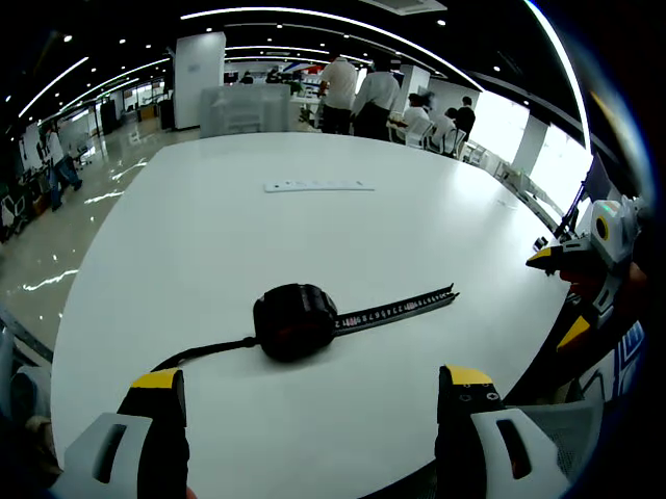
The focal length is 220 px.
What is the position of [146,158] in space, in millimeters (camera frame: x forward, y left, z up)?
(2426, 2806, 1671)

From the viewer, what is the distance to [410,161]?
2.774ft

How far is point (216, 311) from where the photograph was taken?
0.868 feet

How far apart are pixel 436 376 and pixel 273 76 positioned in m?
6.136

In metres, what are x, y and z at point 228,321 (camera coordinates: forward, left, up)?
(0.258, 0.118, -0.075)

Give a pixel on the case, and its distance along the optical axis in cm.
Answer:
(296, 321), 20.0 cm

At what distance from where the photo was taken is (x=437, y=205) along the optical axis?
58.2cm

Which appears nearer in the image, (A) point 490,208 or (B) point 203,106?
(A) point 490,208

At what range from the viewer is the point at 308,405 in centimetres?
20.3

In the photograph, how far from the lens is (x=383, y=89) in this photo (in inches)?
68.43

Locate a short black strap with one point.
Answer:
(203,350)

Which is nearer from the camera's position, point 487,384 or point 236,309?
point 487,384

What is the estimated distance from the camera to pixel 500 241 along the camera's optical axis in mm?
524

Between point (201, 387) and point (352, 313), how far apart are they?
21.0cm

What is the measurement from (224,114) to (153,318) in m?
1.029

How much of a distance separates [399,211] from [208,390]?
20.33 inches

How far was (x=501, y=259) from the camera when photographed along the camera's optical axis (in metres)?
0.457

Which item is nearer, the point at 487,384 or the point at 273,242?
the point at 487,384

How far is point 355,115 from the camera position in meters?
2.056
